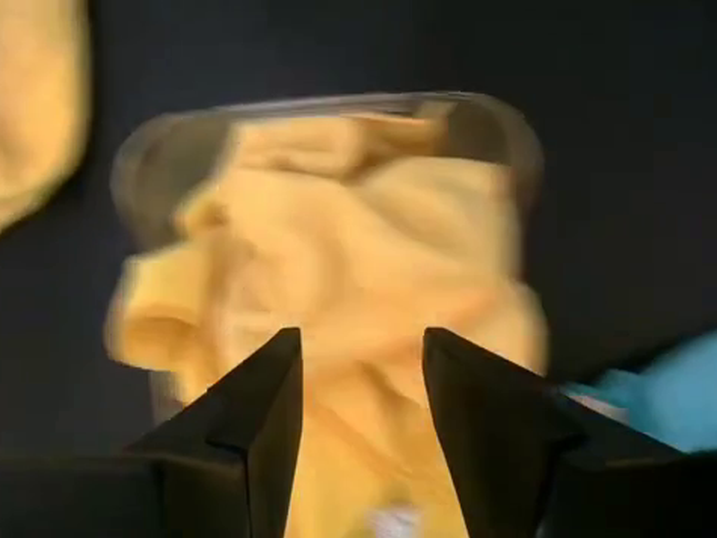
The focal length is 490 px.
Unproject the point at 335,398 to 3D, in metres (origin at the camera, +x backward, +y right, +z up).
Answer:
(-0.181, -0.009, -0.048)

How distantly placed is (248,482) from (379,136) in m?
0.18

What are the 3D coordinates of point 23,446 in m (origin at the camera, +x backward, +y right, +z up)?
(-0.301, -0.220, -0.117)

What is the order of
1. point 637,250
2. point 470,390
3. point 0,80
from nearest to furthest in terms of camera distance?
point 470,390, point 0,80, point 637,250

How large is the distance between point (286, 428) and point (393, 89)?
260mm

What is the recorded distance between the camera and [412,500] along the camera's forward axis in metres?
0.19

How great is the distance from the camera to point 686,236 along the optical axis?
1.026 ft

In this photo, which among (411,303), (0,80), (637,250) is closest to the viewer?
(411,303)

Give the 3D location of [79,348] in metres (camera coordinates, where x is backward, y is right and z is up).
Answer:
(-0.300, -0.180, -0.051)

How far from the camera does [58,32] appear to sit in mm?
270

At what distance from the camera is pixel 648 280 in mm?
313

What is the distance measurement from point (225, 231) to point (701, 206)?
28.6cm

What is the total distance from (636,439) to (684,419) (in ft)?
0.89

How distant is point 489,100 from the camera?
0.999ft

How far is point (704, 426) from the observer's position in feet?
0.93

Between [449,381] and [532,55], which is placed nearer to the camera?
[449,381]

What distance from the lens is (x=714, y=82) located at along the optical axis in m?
0.31

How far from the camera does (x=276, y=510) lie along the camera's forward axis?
7.7 centimetres

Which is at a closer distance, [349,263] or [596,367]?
[349,263]

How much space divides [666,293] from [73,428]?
15.15 inches

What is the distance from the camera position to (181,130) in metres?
0.30

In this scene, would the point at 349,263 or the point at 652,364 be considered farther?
the point at 652,364

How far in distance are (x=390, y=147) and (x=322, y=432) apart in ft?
0.40
